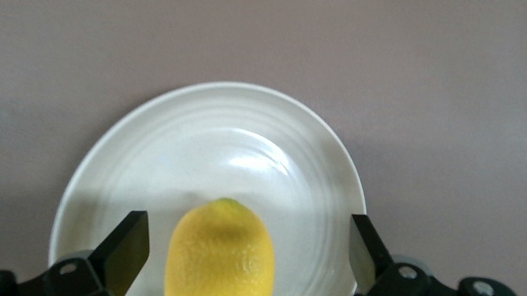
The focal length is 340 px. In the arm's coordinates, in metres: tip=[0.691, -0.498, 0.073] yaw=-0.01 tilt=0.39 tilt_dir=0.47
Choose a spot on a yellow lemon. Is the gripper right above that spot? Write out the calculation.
Yellow lemon: at (220, 256)
Spot straight below the gripper: (238, 219)
Offset right in the image ≈ -0.012 m
Offset up in the image ≈ -0.015 m
Image right, in the arm's axes = (cos(yaw), sin(yaw)) = (cos(-0.01), sin(-0.01)) = (1.000, -0.010)
Image up, in the arm's axes = (-sin(yaw), cos(yaw)) = (0.010, 1.000)
Move = offset right × image right + offset up × image up = -0.012 × (1.000, -0.010) + (-0.015) × (0.010, 1.000) = (-0.012, -0.015) m
Goal = tip + move = (0.691, -0.498) + (-0.012, -0.015) = (0.679, -0.513) m
Length of the move = √((-0.012)² + (-0.015)²) = 0.019 m
Lined up (within 0.02 m)? 0.019 < 0.02, so yes
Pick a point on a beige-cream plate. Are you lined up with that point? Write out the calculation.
Beige-cream plate: at (251, 133)
Spot straight below the gripper: (238, 219)
Offset right in the image ≈ 0.021 m
Offset up in the image ≈ 0.045 m
Image right, in the arm's axes = (cos(yaw), sin(yaw)) = (cos(-0.01), sin(-0.01)) = (1.000, -0.010)
Image up, in the arm's axes = (-sin(yaw), cos(yaw)) = (0.010, 1.000)
Move = offset right × image right + offset up × image up = 0.021 × (1.000, -0.010) + 0.045 × (0.010, 1.000) = (0.021, 0.045) m
Goal = tip + move = (0.691, -0.498) + (0.021, 0.045) = (0.712, -0.453) m
Length of the move = √(0.021² + 0.045²) = 0.050 m
Lined up (within 0.02 m)? 0.050 ≥ 0.02, so no
